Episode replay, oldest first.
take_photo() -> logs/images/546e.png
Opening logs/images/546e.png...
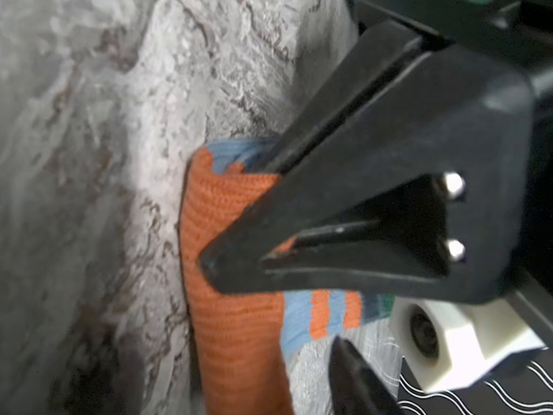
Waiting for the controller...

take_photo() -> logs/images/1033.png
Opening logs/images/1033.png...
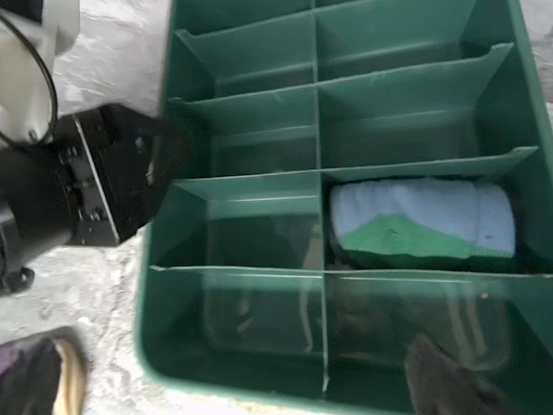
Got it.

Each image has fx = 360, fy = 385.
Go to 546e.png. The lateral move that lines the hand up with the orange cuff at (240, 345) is 0.1 inches to the right.
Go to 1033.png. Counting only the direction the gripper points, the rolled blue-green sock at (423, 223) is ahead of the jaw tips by 4.1 inches.
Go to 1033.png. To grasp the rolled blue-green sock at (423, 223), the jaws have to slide right.
